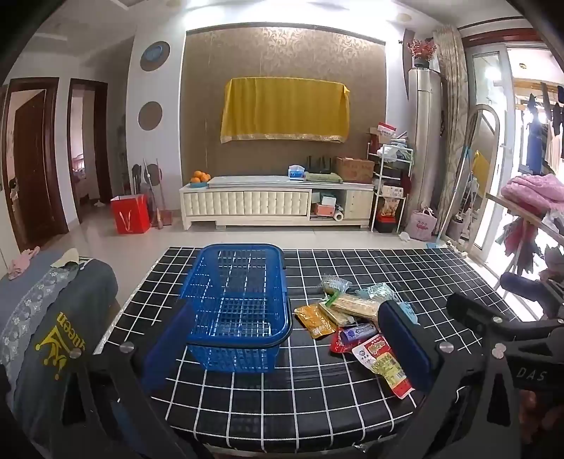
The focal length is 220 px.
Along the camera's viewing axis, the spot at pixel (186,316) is 9.6 centimeters out.
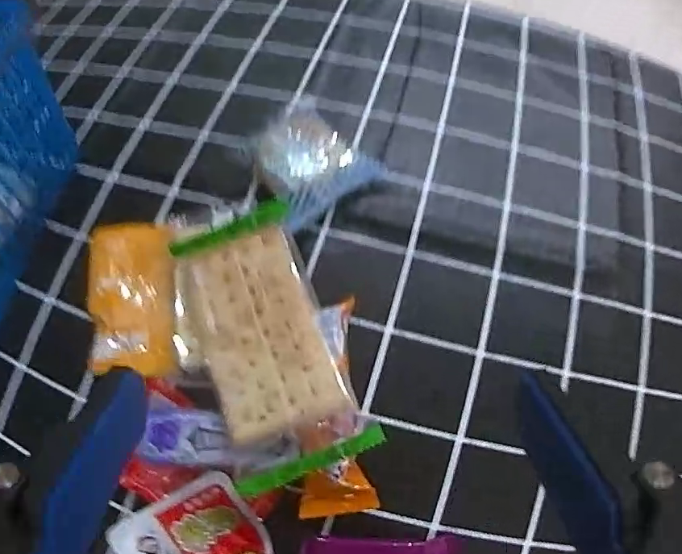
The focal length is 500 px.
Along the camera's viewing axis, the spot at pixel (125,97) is 33.4 centimeters out.
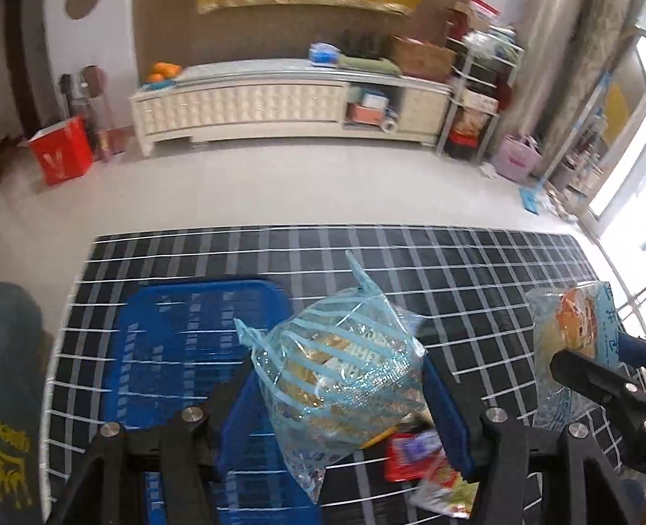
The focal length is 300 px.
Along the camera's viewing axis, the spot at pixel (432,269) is 47.1 centimeters out.
